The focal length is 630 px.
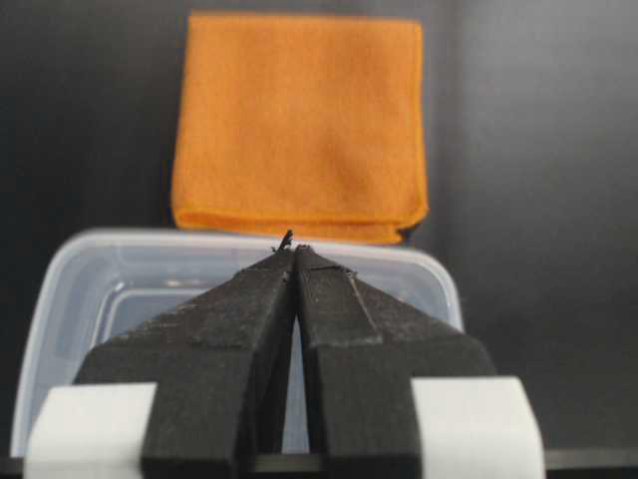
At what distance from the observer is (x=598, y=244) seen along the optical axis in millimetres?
401

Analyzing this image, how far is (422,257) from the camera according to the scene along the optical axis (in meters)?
0.34

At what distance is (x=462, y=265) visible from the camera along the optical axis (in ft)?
1.28

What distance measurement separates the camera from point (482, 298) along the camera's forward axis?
1.262 ft

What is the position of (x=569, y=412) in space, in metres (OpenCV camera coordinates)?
(0.153, 0.103, 0.368)

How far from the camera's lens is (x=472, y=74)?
0.44 meters

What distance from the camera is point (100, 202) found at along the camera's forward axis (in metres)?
0.40

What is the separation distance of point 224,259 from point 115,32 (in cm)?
19.2

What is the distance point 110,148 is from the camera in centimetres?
40.9

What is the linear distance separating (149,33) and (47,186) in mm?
128

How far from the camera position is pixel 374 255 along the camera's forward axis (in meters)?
0.35

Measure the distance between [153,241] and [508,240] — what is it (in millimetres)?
217

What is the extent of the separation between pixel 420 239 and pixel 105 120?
0.717ft

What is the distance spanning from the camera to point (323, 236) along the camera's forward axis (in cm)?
38.9

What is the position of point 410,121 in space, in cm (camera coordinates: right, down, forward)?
(6.6, -7.4, 41.0)

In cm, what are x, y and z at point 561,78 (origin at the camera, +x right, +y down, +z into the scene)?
(17.6, -10.9, 43.8)

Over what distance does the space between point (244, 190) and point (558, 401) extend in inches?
8.83

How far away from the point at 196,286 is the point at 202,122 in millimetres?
104
